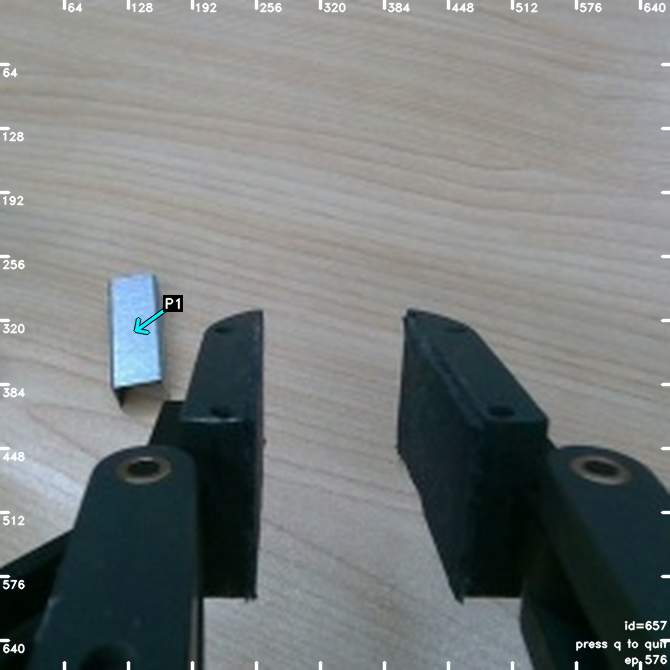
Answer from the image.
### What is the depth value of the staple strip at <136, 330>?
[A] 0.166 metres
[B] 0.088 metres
A

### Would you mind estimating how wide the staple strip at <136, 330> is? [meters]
0.012 metres.

